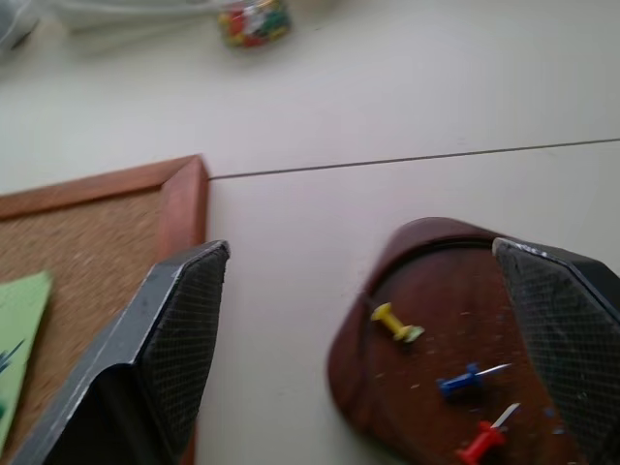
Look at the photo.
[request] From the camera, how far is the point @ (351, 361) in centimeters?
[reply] 13.6
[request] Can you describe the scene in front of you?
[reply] I'm looking down at a pale tabletop with a dark reddish-brown holder on the right, where yellow, blue and red pushpins are lying. On the left is part of a wood-framed cork board with a green note on it. At the top is a clear container of colourful pieces, and my two dark gripper fingers show at the lower left and right.
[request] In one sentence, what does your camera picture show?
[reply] It shows my open gripper above a pale table, with pushpins on a dark brown surface to the right and a framed cork board to the left.
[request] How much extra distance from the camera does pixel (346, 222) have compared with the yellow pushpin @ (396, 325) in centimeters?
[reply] 4.3
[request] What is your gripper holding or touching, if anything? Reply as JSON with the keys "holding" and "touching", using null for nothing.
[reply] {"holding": null, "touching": null}
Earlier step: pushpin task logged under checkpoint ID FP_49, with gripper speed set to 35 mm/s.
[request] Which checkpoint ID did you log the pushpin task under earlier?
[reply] The checkpoint ID was FP_49.
